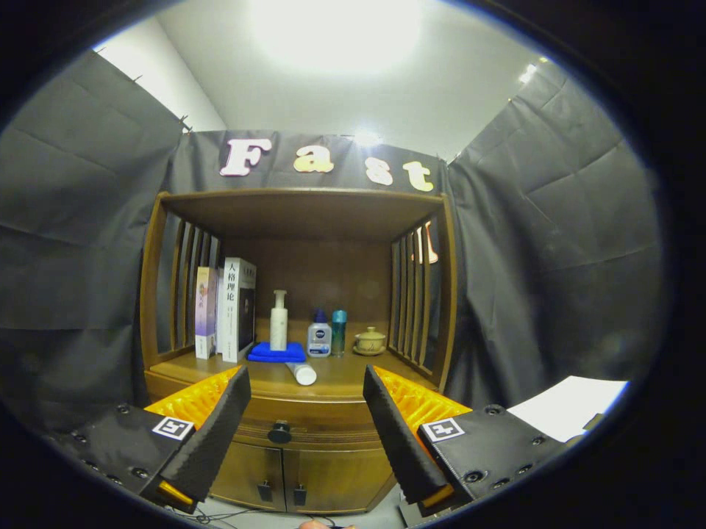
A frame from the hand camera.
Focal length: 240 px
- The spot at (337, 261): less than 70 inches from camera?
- Yes
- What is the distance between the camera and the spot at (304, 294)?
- 31.6 inches
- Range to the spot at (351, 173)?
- 51.5 inches
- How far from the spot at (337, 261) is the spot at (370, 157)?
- 36.6 inches
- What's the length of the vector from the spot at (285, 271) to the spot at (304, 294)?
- 4.4 inches
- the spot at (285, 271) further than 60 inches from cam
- No
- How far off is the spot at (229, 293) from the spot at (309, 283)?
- 11.9 inches
